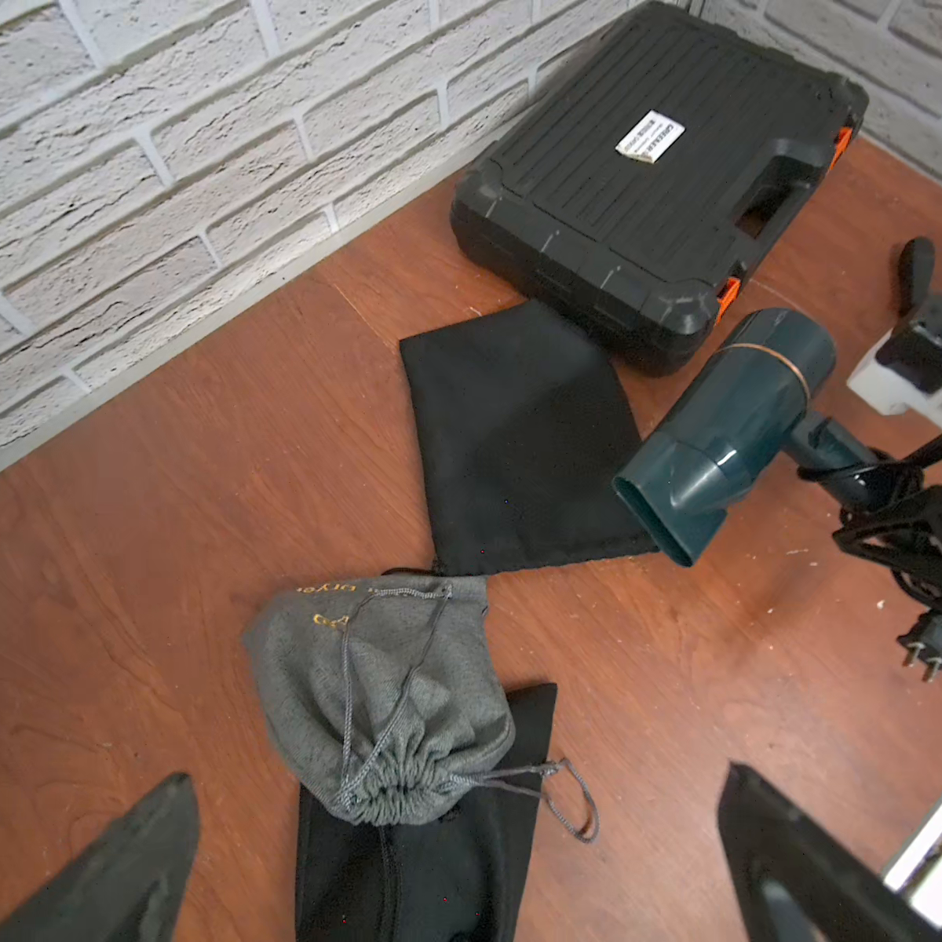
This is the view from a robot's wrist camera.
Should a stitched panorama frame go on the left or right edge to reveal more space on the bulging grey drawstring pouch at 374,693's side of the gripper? Left.
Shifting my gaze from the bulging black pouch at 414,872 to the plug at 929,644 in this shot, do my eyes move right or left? Right.
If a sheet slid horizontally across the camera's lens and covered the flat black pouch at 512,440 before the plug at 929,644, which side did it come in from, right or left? Left.
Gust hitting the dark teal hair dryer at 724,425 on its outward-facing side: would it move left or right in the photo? Left.
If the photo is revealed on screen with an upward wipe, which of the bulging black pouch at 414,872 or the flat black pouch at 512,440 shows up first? The bulging black pouch.
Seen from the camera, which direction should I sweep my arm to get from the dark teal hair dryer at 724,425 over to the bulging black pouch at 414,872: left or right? Left.
